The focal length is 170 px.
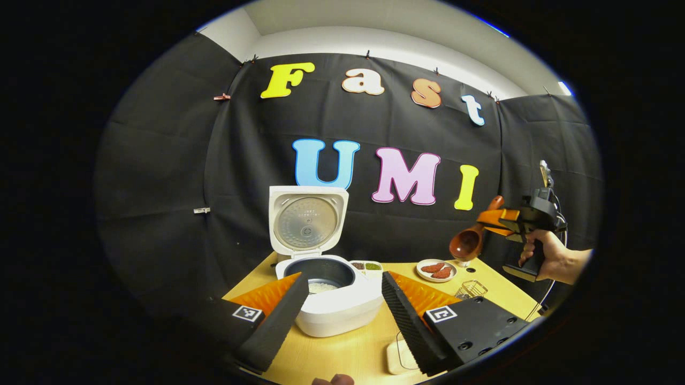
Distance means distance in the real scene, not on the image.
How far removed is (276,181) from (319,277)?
54.4 cm

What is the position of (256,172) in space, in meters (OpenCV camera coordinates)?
(-0.445, -0.135, 0.788)

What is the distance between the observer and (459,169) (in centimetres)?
75.8

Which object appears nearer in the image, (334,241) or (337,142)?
(334,241)

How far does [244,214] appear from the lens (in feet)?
2.676

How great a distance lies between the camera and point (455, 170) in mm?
761

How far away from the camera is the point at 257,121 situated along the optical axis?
759 mm

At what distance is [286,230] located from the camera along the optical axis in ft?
1.582

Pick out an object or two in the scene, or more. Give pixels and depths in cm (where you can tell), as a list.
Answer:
- dark pot [322,286]: 51.4 cm
- wire holder [471,289]
- white rice cooker [335,315]: 26.6 cm
- wooden spoon [466,244]
- pale container [399,355]

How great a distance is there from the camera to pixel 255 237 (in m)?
0.833

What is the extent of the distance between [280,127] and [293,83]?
1.032 feet

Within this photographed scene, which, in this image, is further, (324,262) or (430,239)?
(430,239)

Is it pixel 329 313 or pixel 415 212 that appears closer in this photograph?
pixel 329 313

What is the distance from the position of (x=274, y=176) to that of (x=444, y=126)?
0.944 m

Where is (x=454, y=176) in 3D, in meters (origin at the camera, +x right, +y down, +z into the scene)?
(0.593, -0.121, 0.766)

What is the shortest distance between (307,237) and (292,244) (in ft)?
0.186

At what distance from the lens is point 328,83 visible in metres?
0.725

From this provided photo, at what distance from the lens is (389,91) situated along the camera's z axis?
0.720m
